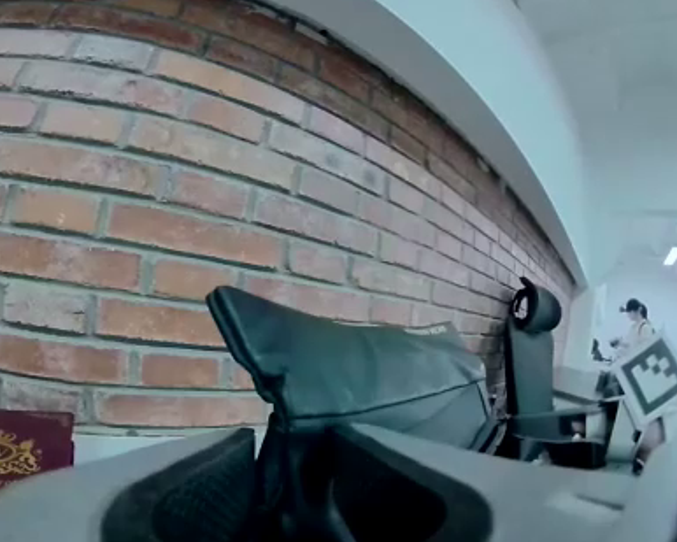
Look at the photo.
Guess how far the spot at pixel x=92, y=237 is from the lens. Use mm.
approx. 228 mm
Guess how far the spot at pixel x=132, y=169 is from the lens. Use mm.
approx. 256 mm
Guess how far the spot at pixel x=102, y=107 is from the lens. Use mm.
approx. 228 mm
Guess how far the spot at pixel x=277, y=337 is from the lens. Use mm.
approx. 103 mm
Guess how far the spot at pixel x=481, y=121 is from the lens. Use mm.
approx. 560 mm
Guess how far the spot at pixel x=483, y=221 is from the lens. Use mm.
approx. 756 mm
